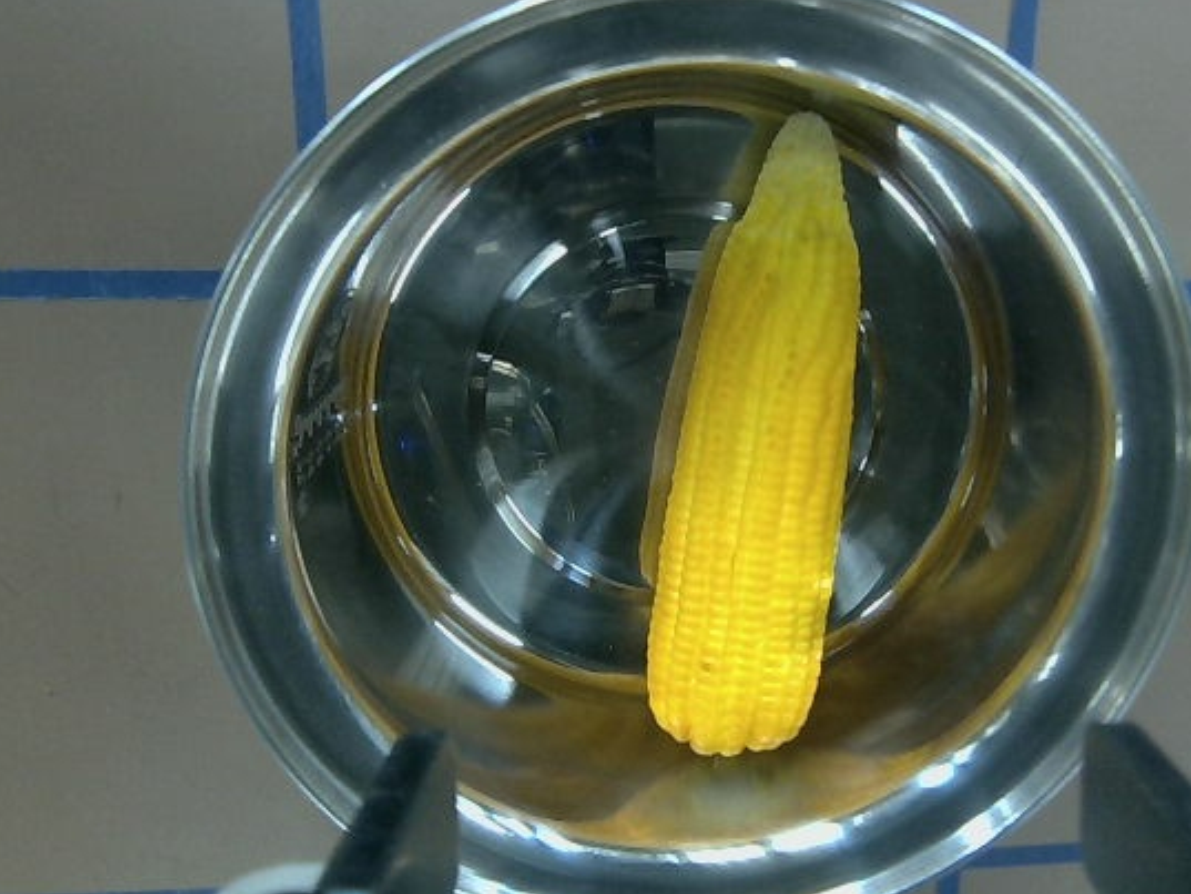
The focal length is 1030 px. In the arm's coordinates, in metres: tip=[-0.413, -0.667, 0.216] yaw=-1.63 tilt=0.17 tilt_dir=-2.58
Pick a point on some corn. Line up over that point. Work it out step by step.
Corn: pixel (750, 524)
Spot straight below the gripper: (676, 474)
Gap right in the image ~ 0.019 m
Gap up in the image ~ -0.011 m
Image right, in the arm's axes = (cos(yaw), sin(yaw)) = (cos(-1.63), sin(-1.63)) = (-0.059, -0.998)
Image up, in the arm's axes = (-sin(yaw), cos(yaw)) = (0.998, -0.059)
Move = gap right * image right + gap up * image up = 0.019 * (-0.059, -0.998) + (-0.011) * (0.998, -0.059) = (-0.012, -0.018) m
New position = tip + move = (-0.413, -0.667) + (-0.012, -0.018) = (-0.425, -0.685) m
Length of the move = sqrt((-0.012)**2 + (-0.018)**2) = 0.022 m
Already lined up (within 0.02 m)? 0.022 >= 0.02, so no
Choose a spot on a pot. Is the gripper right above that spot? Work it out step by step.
Pot: pixel (455, 291)
Spot straight below the gripper: (676, 474)
Gap right in the image ~ -0.063 m
Gap up in the image ~ 0.046 m
Image right, in the arm's axes = (cos(yaw), sin(yaw)) = (cos(-1.63), sin(-1.63)) = (-0.059, -0.998)
Image up, in the arm's axes = (-sin(yaw), cos(yaw)) = (0.998, -0.059)
Move = gap right * image right + gap up * image up = -0.063 * (-0.059, -0.998) + 0.046 * (0.998, -0.059) = (0.050, 0.060) m
New position = tip + move = (-0.413, -0.667) + (0.050, 0.060) = (-0.363, -0.607) m
Length of the move = sqrt(0.050**2 + 0.060**2) = 0.078 m
Lined up (within 0.02 m)? 0.078 >= 0.02, so no
